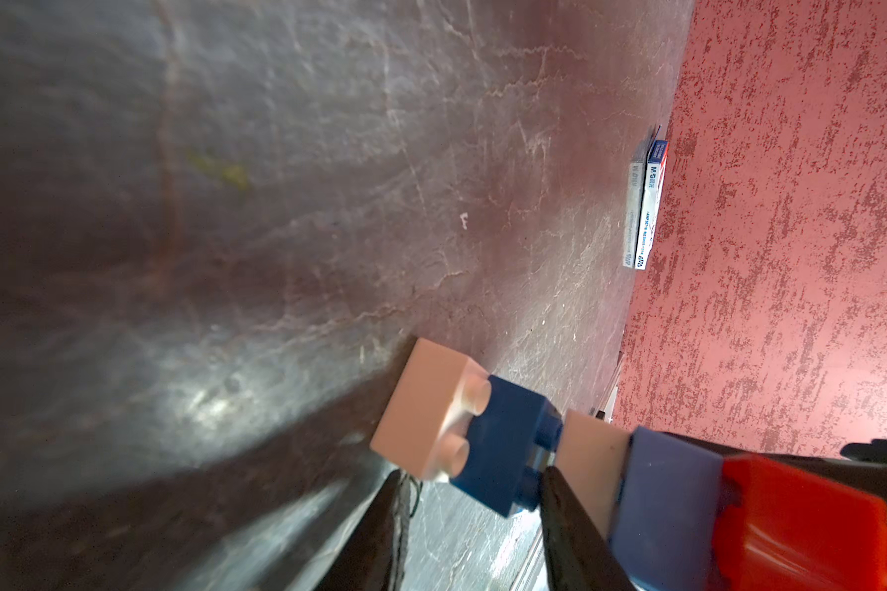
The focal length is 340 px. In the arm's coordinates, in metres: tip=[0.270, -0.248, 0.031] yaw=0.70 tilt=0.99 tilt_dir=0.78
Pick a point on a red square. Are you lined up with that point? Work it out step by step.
Red square: pixel (795, 527)
Spot straight below the gripper: (473, 485)
Offset right in the picture ≈ 0.009 m
Offset up in the picture ≈ 0.024 m (as if seen from straight overhead; perspective puts the point's pixel below the landing spot)
Picture right, in the arm's axes = (cos(yaw), sin(yaw)) = (cos(0.70), sin(0.70)) = (0.765, 0.644)
Picture up, in the arm's axes = (-sin(yaw), cos(yaw)) = (-0.644, 0.765)
Move = offset right * picture right + offset up * picture up = 0.009 * (0.765, 0.644) + 0.024 * (-0.644, 0.765) = (-0.009, 0.024) m
Goal = tip + move = (0.270, -0.248) + (-0.009, 0.024) = (0.261, -0.224) m
Length of the move = sqrt((-0.009)^2 + 0.024^2) = 0.026 m
Lined up (within 0.02 m)? 0.026 >= 0.02, so no
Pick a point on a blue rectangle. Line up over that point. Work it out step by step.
Blue rectangle: pixel (666, 509)
Spot straight below the gripper: (473, 485)
Offset right in the picture ≈ 0.013 m
Offset up in the picture ≈ 0.009 m (as if seen from straight overhead; perspective puts the point's pixel below the landing spot)
Picture right, in the arm's axes = (cos(yaw), sin(yaw)) = (cos(0.70), sin(0.70)) = (0.765, 0.644)
Picture up, in the arm's axes = (-sin(yaw), cos(yaw)) = (-0.644, 0.765)
Move = offset right * picture right + offset up * picture up = 0.013 * (0.765, 0.644) + 0.009 * (-0.644, 0.765) = (0.004, 0.015) m
Goal = tip + move = (0.270, -0.248) + (0.004, 0.015) = (0.274, -0.233) m
Length of the move = sqrt(0.004^2 + 0.015^2) = 0.016 m
Lined up already (within 0.02 m)? 0.016 < 0.02, so yes
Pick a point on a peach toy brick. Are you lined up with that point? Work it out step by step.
Peach toy brick: pixel (425, 413)
Spot straight below the gripper: (473, 485)
Offset right in the picture ≈ -0.005 m
Offset up in the picture ≈ 0.021 m
Picture right, in the arm's axes = (cos(yaw), sin(yaw)) = (cos(0.70), sin(0.70)) = (0.765, 0.644)
Picture up, in the arm's axes = (-sin(yaw), cos(yaw)) = (-0.644, 0.765)
Move = offset right * picture right + offset up * picture up = -0.005 * (0.765, 0.644) + 0.021 * (-0.644, 0.765) = (-0.017, 0.013) m
Goal = tip + move = (0.270, -0.248) + (-0.017, 0.013) = (0.253, -0.235) m
Length of the move = sqrt((-0.017)^2 + 0.013^2) = 0.021 m
Lined up (within 0.02 m)? 0.021 >= 0.02, so no
